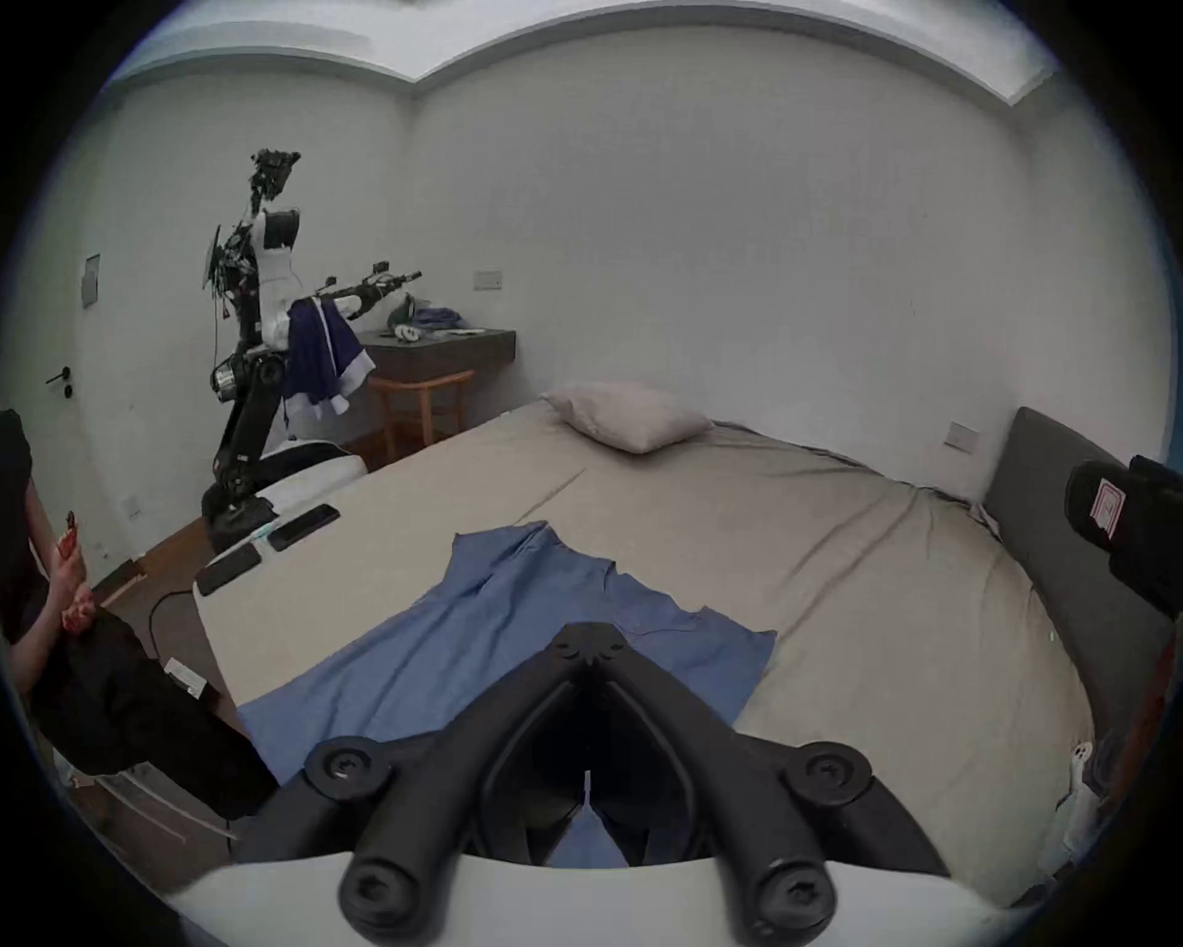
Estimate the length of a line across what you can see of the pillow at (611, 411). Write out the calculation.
Physical size ≈ 47.1 cm
Opposite edges: (549, 392), (693, 436)
Size in the image = √((693 − 549)² + (436 − 392)²) = 151 px
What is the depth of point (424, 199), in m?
1.42
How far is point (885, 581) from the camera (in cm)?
54.3
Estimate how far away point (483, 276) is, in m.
1.49
